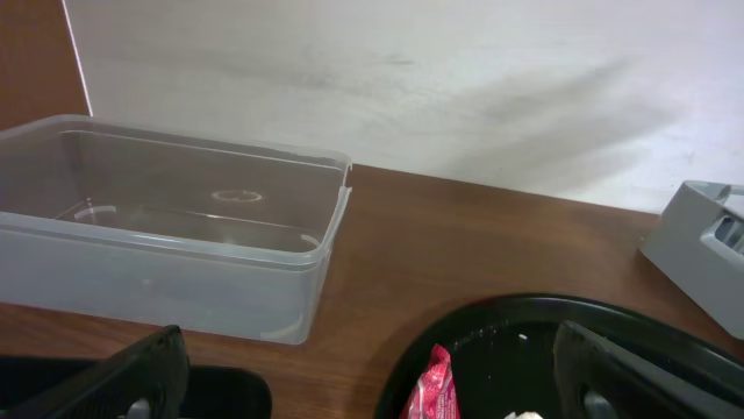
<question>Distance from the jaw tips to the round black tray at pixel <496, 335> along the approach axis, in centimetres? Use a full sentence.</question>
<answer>The along-axis distance from the fingertips to the round black tray at pixel <496, 335> works out to 17.7cm.</answer>
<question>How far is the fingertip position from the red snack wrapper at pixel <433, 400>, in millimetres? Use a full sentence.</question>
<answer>The Euclidean distance from the gripper fingertips to the red snack wrapper at pixel <433, 400> is 164mm.</answer>
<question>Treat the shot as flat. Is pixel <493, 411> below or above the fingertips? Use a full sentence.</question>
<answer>In the shot, pixel <493, 411> is below the fingertips.</answer>
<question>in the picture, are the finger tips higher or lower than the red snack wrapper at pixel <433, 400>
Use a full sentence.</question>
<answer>In the picture, the finger tips appear higher than the red snack wrapper at pixel <433, 400>.</answer>
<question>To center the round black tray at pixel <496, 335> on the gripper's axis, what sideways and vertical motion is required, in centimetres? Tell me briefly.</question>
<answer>Move the gripper 10.8cm right and 17.1cm down.</answer>
